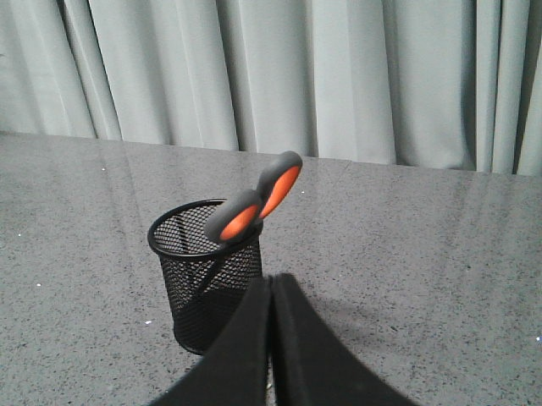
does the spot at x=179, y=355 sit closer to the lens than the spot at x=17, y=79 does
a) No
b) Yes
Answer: b
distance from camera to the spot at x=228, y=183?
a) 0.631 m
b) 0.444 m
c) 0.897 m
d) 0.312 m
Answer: a
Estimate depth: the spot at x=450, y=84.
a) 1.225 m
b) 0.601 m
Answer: b
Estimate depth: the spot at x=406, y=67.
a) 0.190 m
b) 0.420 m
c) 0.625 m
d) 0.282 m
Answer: c
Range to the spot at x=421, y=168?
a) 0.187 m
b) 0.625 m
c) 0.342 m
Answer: b
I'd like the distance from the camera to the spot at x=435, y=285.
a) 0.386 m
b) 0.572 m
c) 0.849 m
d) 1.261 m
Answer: a
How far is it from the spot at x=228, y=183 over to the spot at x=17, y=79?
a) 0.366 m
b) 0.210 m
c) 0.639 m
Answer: c
